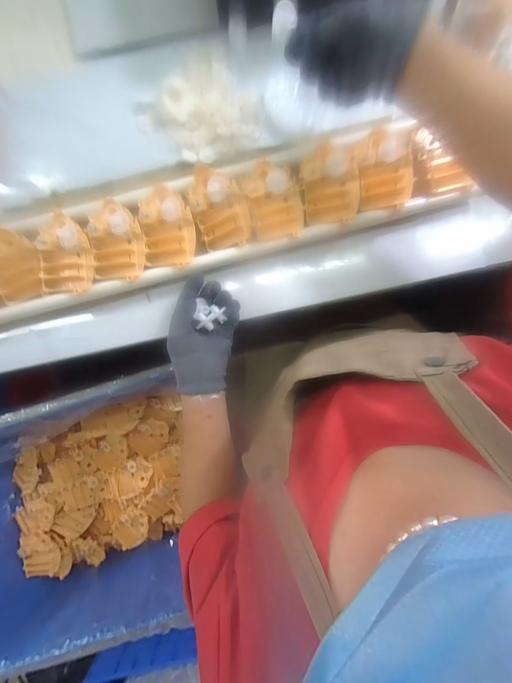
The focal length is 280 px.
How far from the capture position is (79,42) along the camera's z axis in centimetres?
38.9

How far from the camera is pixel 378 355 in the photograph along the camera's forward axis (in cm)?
25.1

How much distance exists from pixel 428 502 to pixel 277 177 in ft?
1.234

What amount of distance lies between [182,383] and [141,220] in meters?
0.215

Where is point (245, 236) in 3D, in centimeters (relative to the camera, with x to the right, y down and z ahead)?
(-1.4, -13.8, 36.4)

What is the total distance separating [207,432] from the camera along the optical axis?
13.57 inches

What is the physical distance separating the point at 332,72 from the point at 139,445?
2.343ft

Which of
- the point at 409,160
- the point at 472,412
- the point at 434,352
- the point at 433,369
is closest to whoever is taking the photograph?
the point at 472,412

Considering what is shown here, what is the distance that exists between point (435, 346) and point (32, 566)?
0.881 m

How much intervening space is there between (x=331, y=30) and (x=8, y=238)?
43.0cm

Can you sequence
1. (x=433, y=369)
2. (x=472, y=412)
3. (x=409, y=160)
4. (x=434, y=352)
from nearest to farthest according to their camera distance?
(x=472, y=412)
(x=433, y=369)
(x=434, y=352)
(x=409, y=160)

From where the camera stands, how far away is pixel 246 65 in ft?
1.222

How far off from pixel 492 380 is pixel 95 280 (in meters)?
0.426

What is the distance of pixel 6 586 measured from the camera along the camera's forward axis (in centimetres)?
56.7

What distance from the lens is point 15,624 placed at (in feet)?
1.812

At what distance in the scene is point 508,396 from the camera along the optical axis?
170 mm

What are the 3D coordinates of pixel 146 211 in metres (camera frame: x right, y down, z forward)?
(-0.141, -0.168, 0.357)

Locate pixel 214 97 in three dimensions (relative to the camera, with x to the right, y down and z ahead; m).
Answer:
(-0.057, -0.334, 0.379)

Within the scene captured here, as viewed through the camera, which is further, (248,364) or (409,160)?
(248,364)

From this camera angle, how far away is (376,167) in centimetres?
35.8

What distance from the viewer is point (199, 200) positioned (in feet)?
1.184
